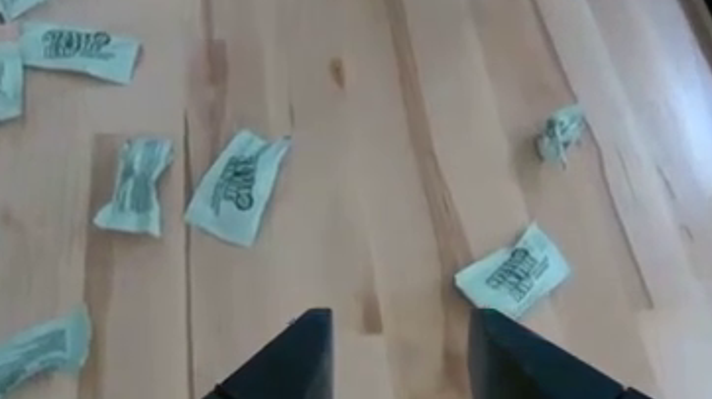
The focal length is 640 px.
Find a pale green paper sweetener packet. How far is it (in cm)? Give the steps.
Location: (518, 274)
Edge pixels: (497, 252), (532, 304)
Span in the image = √((532 − 497)² + (304 − 252)²) = 63 px
True span ≈ 3.1 cm
Distance from the camera = focal length × true span ÷ span in the image = 640 × 3.1 ÷ 63 = 31.5 cm
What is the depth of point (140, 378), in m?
0.26
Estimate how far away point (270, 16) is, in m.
0.37
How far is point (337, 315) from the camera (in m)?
0.29
